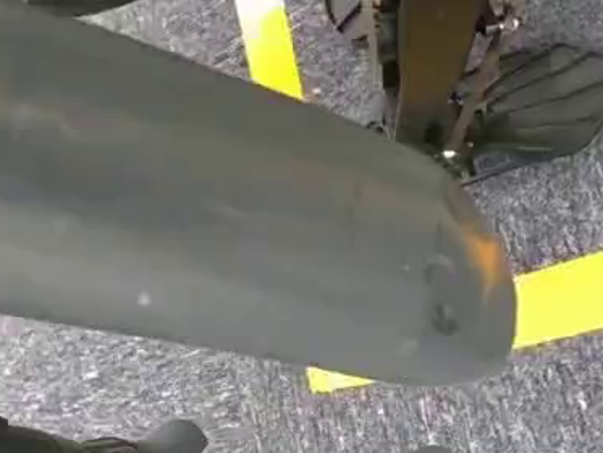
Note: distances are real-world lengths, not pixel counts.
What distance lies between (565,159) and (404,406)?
28.7 cm

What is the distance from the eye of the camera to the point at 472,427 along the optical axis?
66.8cm

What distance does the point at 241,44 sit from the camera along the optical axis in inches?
36.10

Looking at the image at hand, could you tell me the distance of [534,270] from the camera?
2.162ft

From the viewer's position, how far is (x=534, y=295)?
655 millimetres

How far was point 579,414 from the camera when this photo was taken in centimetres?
61.7

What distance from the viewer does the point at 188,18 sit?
97.6 cm

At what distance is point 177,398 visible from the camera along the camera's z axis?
0.892 metres

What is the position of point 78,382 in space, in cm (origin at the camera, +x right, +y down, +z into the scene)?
(-32.6, 22.8, 99.5)

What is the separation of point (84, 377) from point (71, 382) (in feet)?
0.093

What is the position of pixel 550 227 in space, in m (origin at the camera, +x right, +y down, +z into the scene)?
(0.230, 0.002, 0.656)

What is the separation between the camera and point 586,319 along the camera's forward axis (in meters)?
0.628

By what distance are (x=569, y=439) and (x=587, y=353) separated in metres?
0.079

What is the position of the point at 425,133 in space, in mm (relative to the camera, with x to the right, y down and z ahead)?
(106, -78, 612)

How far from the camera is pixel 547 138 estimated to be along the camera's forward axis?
0.659 m
